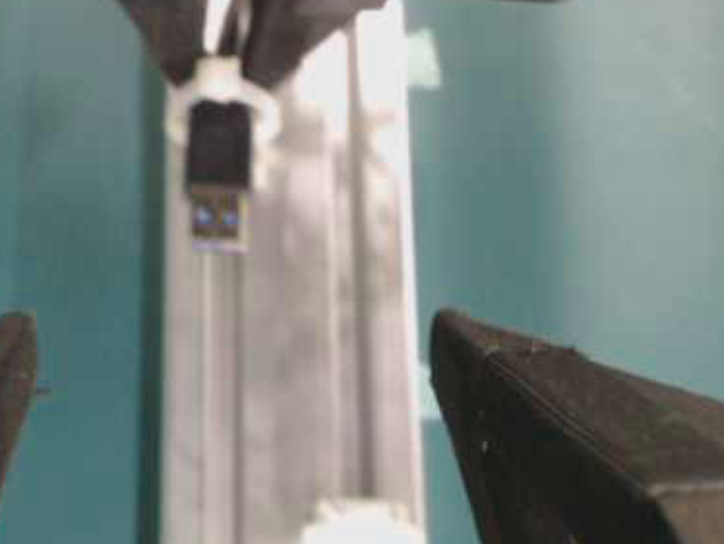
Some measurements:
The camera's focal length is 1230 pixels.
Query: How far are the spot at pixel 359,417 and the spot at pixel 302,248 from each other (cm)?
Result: 4.5 centimeters
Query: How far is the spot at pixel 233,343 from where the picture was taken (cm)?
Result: 29.7 centimeters
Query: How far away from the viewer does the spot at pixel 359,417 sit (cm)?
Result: 29.6 centimeters
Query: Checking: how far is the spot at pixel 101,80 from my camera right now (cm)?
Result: 33.6 centimeters
